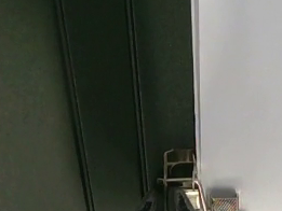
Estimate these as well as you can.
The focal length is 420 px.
Query: depth of the clip at [178, 162]
Measure in centimetres. Round it.
Result: 14
Query: In three-dimensional space, how far apart are the clip at [178, 162] and the surface at [22, 152] in centimetres? Round it.
Result: 5
Query: Measure the straight-line distance from the surface at [186, 82] to the surface at [143, 149]. Measure in centimetres. Round it.
Result: 3
